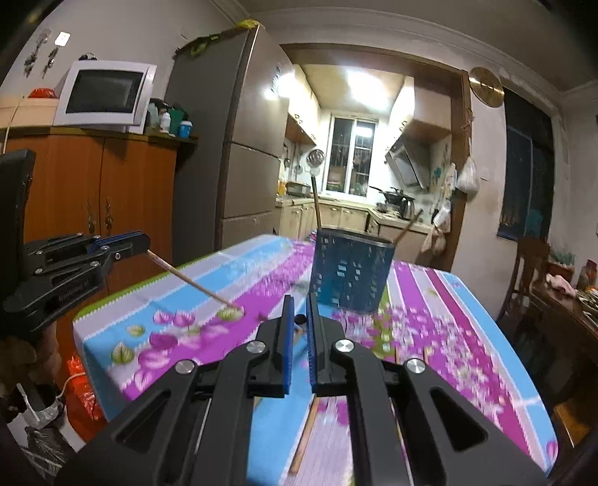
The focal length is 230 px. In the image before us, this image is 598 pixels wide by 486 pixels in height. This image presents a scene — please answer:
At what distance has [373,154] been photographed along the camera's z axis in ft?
11.228

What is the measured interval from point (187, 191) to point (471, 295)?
1263 millimetres

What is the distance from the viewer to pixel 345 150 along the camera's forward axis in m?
3.528

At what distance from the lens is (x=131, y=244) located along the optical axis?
0.151m

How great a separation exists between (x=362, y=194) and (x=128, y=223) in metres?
3.454

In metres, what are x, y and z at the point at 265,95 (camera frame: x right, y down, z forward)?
(-0.187, -0.811, 1.022)

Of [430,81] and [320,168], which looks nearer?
[430,81]

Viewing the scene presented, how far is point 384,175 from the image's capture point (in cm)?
339.8

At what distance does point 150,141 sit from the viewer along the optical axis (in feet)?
2.375

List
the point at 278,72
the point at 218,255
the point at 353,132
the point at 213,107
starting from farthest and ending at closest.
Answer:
the point at 353,132 → the point at 278,72 → the point at 213,107 → the point at 218,255

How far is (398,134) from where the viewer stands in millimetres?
2130

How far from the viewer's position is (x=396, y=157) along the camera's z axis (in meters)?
2.631

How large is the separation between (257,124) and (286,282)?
0.908 m

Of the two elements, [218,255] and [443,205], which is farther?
[443,205]

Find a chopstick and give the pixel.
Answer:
(192, 282)

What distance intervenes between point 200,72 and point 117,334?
1.294 meters

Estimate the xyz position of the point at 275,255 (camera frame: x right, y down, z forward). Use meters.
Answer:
(-0.076, 0.025, 0.690)

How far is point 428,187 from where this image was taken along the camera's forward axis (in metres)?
2.100
